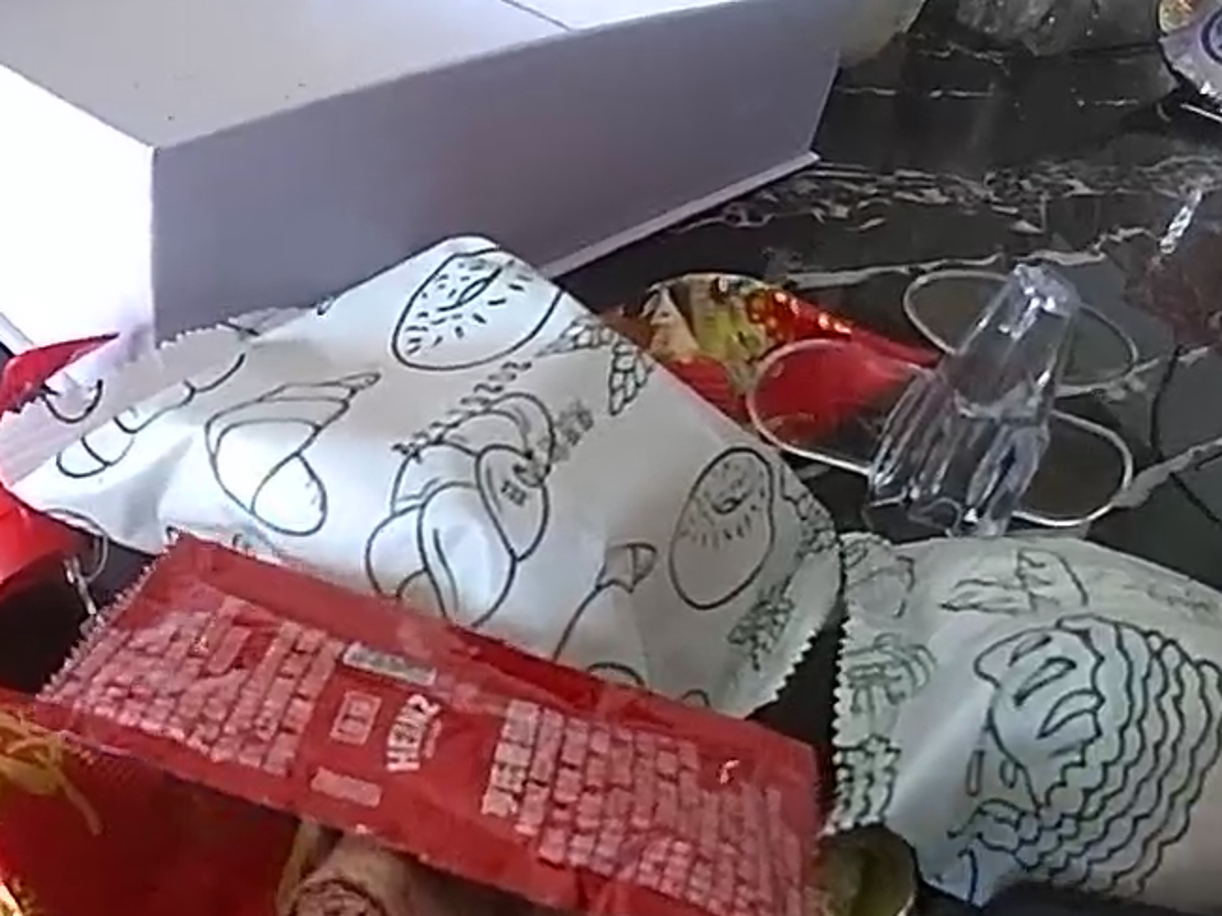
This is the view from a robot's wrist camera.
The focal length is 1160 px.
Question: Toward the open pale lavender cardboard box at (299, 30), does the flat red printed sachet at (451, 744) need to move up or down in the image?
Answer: up

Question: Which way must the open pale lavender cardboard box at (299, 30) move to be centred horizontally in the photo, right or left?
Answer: right

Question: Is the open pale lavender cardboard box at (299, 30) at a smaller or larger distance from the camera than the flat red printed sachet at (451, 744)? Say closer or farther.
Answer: farther

